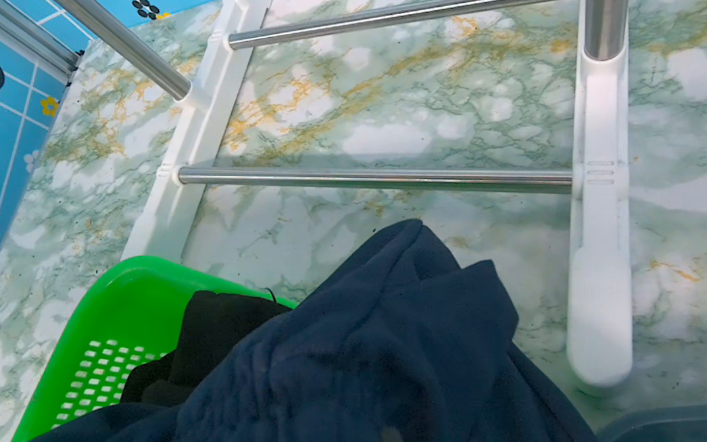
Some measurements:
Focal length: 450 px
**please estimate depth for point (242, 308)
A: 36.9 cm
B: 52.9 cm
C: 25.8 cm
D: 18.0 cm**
C

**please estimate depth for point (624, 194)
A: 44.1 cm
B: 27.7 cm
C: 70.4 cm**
B

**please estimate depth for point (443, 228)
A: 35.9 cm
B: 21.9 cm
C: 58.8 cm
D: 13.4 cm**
A

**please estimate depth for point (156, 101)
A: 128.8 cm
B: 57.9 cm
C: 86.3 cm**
B

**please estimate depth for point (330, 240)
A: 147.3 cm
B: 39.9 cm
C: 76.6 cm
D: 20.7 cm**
B

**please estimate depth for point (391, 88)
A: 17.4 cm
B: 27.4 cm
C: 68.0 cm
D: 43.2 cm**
D

